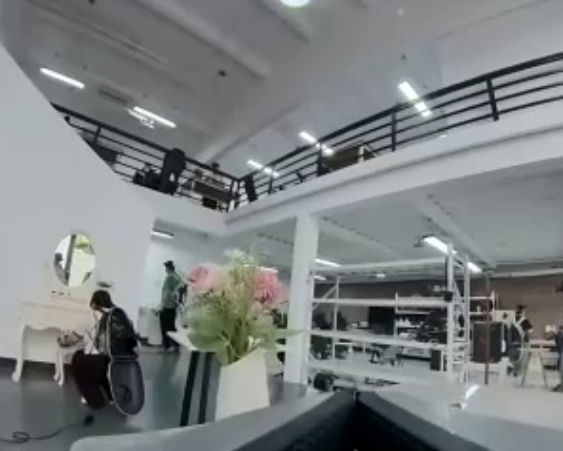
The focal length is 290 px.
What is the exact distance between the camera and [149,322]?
16.370ft

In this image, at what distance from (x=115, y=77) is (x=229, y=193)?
381.7 centimetres

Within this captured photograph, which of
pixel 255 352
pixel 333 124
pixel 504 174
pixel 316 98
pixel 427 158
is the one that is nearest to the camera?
pixel 255 352

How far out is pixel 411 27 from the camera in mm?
3535

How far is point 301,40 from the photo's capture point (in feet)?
16.682

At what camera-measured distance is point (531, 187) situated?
8.527 feet

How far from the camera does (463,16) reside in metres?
2.947

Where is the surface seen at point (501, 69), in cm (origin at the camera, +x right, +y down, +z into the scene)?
(225.4, -178.1, 234.5)

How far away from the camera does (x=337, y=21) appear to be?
4.514 meters

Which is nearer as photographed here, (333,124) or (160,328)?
(160,328)

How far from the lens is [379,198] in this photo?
10.042ft

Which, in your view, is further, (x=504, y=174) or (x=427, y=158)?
(x=427, y=158)

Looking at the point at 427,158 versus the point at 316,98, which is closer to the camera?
the point at 427,158

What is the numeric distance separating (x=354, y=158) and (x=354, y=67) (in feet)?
5.616

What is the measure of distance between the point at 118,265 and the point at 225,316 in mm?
3310

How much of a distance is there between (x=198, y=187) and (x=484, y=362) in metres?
5.295

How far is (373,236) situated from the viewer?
492.4 centimetres

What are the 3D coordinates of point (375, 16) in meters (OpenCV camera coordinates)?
(1.364, -3.490, 4.035)

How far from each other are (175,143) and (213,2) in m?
4.014

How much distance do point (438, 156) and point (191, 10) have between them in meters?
5.057

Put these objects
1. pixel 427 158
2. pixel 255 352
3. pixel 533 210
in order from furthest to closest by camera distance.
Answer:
pixel 533 210 > pixel 427 158 > pixel 255 352

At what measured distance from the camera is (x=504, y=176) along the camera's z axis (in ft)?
6.962

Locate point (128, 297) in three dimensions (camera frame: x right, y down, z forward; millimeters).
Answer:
(-1734, 768, 3096)
